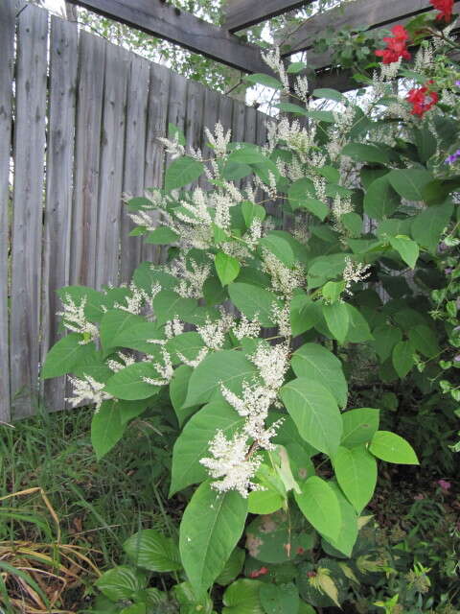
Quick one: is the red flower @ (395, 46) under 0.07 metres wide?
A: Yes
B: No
B
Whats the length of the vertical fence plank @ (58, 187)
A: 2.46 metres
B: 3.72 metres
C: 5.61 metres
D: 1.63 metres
D
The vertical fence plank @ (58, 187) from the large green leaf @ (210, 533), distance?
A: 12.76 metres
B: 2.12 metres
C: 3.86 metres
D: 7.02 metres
B
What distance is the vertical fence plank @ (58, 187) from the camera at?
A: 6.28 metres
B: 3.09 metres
B
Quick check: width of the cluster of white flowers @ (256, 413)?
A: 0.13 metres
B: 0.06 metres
A
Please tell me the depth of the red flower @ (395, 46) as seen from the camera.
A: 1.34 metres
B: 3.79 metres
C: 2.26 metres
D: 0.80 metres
C
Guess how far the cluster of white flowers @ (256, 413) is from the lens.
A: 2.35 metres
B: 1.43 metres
B
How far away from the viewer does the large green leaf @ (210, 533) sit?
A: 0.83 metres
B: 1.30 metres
B
